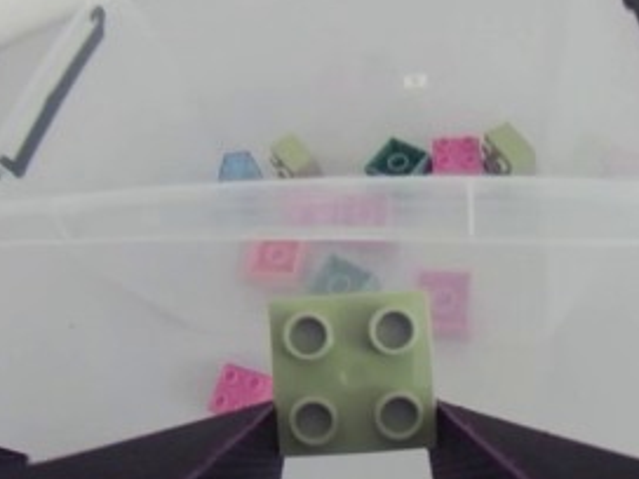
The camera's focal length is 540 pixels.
<question>For the light green brick and the container, which is farther from the camera?</question>
<answer>The container, I'd say.</answer>
